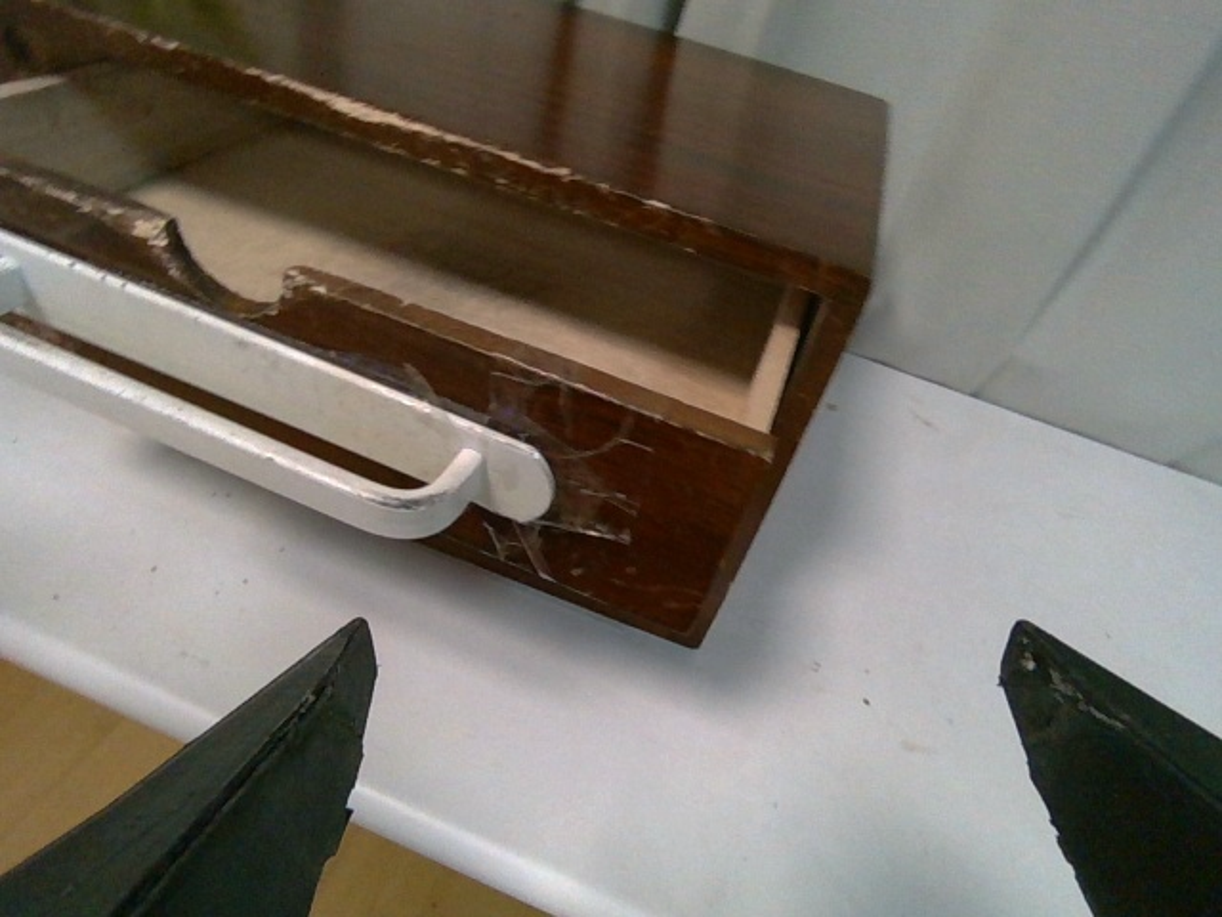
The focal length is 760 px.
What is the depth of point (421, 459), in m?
0.219
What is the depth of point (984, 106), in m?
0.469
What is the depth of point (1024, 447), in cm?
57.7
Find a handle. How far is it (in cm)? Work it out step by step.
Position in the image: (472, 463)
Opposite edges: (231, 472), (285, 343)
Apparent size = sqrt((285 - 231)**2 + (472 - 343)**2) = 140 px
Actual size ~ 3.9 cm
Depth = focal length * actual size / apparent size = 760 * 3.9 / 140 = 21.2 cm
